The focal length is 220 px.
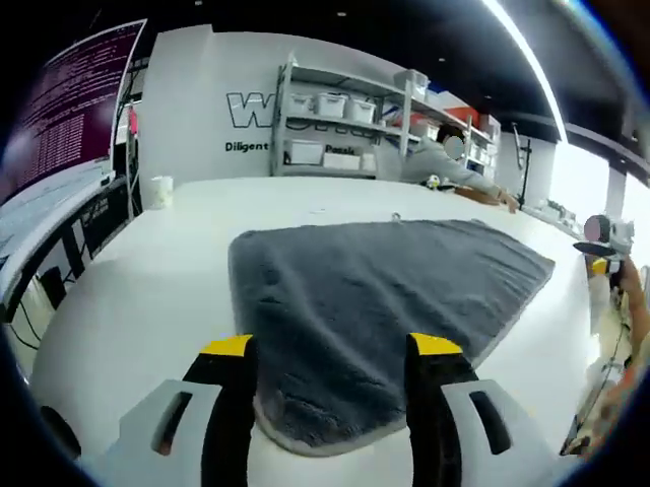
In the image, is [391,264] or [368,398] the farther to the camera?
[391,264]

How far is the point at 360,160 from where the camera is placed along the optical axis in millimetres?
2562

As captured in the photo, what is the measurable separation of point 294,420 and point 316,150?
8.110 ft

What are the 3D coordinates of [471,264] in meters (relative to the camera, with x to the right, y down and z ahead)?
(0.236, 0.035, 0.299)

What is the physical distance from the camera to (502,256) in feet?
1.119

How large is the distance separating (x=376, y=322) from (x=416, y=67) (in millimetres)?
3926

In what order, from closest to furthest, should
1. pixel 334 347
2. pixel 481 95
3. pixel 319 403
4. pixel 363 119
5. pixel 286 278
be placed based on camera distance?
pixel 319 403, pixel 334 347, pixel 286 278, pixel 363 119, pixel 481 95

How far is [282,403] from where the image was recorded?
4.10 inches

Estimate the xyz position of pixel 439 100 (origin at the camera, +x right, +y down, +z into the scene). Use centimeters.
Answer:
(165.8, -214.2, 240.4)

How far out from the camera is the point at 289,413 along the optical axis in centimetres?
9.8

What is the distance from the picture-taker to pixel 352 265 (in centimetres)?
26.8

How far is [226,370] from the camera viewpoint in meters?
0.070

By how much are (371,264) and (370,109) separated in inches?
93.46

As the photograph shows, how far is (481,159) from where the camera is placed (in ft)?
10.443

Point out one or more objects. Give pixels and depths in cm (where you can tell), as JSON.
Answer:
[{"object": "smooth white table", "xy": [142, 294]}, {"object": "monitor", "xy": [71, 107]}, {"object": "white wall", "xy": [193, 91], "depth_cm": 163.6}, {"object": "grey towel", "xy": [376, 294], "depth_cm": 21.6}]

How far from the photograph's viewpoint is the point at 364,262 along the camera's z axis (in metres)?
0.279

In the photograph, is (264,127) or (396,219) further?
(264,127)

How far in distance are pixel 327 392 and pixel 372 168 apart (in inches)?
111.06
